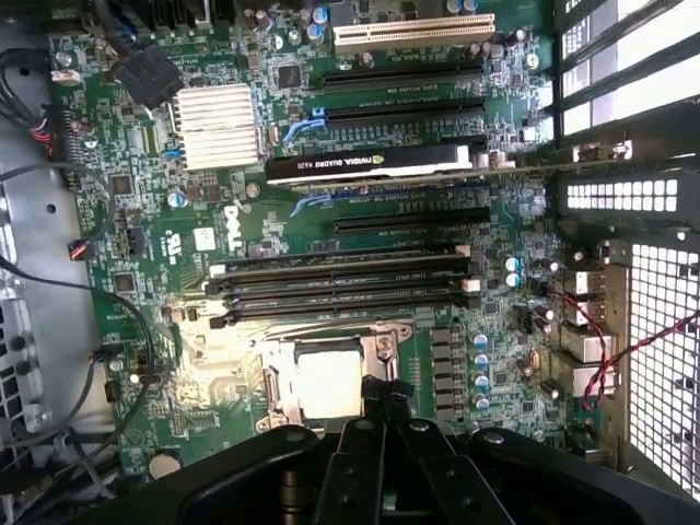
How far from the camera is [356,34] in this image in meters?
0.23

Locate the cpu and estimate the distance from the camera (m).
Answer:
(326,383), 0.264 m

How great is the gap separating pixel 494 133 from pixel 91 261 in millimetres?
253

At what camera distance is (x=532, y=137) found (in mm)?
246

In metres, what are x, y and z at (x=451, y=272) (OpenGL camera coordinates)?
(0.061, -0.003, -0.257)

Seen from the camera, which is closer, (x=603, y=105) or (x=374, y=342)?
(x=603, y=105)

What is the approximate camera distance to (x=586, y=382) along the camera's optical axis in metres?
0.24

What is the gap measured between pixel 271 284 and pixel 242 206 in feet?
0.16

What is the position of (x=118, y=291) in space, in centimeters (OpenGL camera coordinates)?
(-14.2, -1.5, -26.3)

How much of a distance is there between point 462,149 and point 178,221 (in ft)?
0.55

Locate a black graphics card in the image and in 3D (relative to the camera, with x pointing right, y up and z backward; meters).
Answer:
(378, 164), at (0.012, 0.043, -0.182)

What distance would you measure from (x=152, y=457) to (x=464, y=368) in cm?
21.0

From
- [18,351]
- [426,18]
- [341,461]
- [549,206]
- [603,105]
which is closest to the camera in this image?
[341,461]

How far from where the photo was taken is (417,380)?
0.27m

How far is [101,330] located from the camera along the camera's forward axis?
268 millimetres

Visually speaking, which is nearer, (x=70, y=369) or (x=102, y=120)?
(x=102, y=120)

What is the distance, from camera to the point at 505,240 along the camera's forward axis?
0.26 metres

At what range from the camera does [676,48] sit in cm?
15.6

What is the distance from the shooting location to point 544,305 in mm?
262
